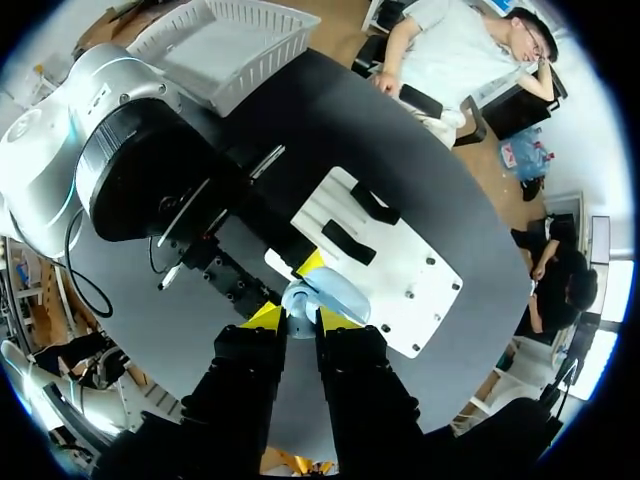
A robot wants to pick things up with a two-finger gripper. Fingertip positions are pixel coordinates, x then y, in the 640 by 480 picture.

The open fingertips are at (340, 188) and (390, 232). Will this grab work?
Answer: Yes

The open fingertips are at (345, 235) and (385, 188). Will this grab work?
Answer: No

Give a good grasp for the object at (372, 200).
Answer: [[361, 218], [378, 194]]

